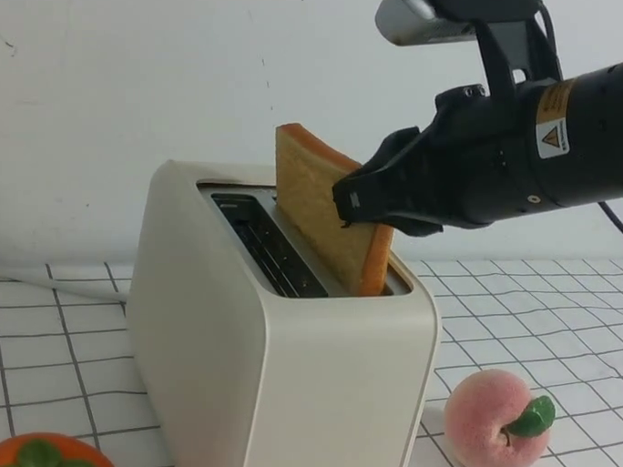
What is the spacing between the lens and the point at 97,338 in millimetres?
654

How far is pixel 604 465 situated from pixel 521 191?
14.10 inches

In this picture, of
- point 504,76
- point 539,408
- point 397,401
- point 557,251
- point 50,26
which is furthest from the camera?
point 557,251

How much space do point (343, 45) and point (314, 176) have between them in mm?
301

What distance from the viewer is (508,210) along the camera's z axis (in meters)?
0.38

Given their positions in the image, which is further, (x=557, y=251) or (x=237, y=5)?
(x=557, y=251)

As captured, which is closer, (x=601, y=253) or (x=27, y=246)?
(x=27, y=246)

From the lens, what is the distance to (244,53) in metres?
0.73

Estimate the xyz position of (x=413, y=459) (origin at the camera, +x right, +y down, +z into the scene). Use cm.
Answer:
(7.4, 16.6, 59.4)

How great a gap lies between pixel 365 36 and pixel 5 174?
33.4 cm

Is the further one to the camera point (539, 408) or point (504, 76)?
point (539, 408)

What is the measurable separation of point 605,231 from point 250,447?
0.71 m

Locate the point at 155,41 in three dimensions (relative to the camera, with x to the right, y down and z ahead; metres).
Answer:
(-0.128, -0.158, 0.705)

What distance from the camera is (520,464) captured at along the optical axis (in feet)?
1.86

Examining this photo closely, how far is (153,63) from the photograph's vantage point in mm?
714

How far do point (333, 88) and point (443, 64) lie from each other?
11.7cm

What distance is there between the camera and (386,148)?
427 millimetres

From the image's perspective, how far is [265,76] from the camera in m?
0.75

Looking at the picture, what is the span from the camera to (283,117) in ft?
2.55

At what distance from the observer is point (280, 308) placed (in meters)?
0.42

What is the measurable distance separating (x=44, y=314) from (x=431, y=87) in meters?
0.42

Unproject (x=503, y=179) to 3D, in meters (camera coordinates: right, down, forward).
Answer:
(0.087, -0.025, 0.368)

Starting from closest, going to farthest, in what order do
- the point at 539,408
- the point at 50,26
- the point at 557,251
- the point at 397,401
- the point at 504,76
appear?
the point at 504,76, the point at 397,401, the point at 539,408, the point at 50,26, the point at 557,251
